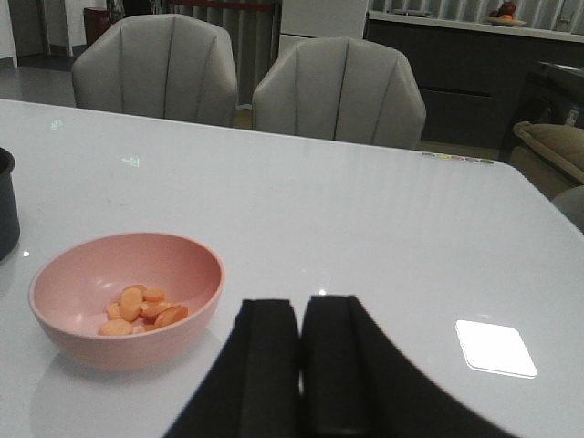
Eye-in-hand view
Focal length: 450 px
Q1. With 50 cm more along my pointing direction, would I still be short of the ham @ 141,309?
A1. No

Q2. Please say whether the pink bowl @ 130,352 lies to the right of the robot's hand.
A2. No

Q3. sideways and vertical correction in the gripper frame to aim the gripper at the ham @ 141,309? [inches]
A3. 4.8 in to the left, then 5.2 in down

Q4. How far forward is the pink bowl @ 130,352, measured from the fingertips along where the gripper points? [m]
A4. Approximately 0.137 m

